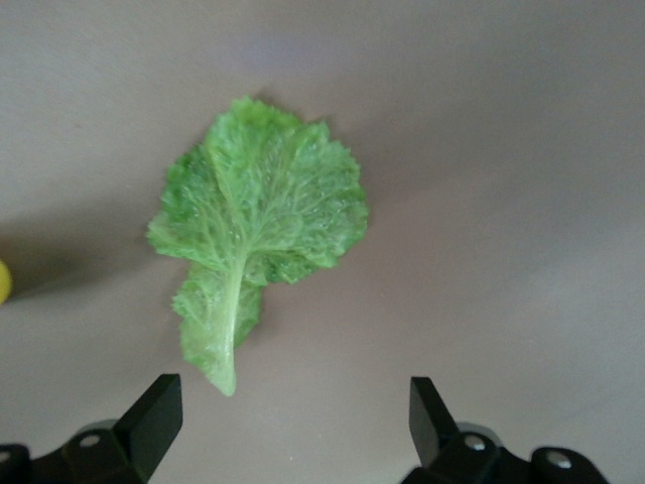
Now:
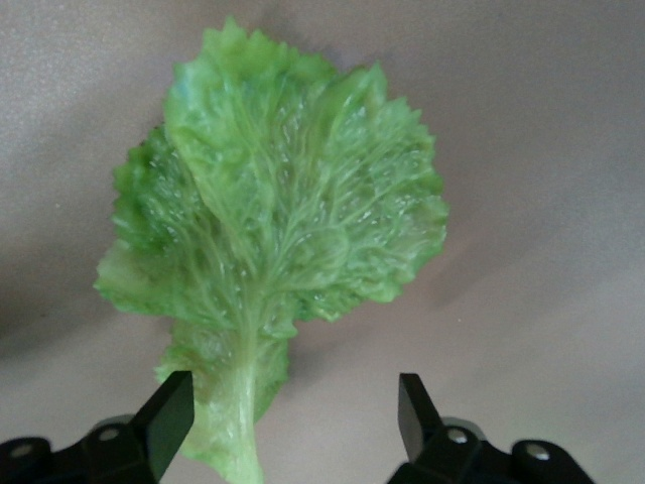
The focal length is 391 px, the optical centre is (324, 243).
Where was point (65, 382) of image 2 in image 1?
[104, 311]
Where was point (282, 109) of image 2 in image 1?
[269, 141]
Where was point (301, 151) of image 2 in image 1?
[278, 166]
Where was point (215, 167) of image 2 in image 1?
[229, 169]
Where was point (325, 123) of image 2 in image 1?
[292, 151]
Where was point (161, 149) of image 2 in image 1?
[196, 158]
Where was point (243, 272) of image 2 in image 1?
[237, 236]
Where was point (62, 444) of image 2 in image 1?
[91, 363]
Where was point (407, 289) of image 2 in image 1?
[344, 266]
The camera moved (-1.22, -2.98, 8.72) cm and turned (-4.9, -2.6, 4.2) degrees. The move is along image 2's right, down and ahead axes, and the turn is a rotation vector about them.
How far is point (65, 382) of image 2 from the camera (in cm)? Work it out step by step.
Same point in image 1: (104, 311)
Lens distortion: small
Corrected for the turn = (104, 311) rotated by (4.9, 2.6, -4.2) degrees = (133, 290)
Disparity in y = 290 - 382 = -92 px
Pixels from centre = 290 - 243 = 47 px
Depth = (focal length · move down - pixels from centre · move ahead) / disparity = (391 · (-2.98) - 47 · 8.72) / (-92) = (-1165.18 - 409.84) / (-92) = -1575.02 / (-92) = 17.1 cm
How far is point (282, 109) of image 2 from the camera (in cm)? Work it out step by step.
Same point in image 1: (269, 141)
Lens distortion: small
Corrected for the turn = (269, 141) rotated by (4.9, 2.6, -4.2) degrees = (277, 109)
Disparity in x = 277 - 282 = -5 px, too small to triangulate
Estimated depth ≈ 11.7 cm
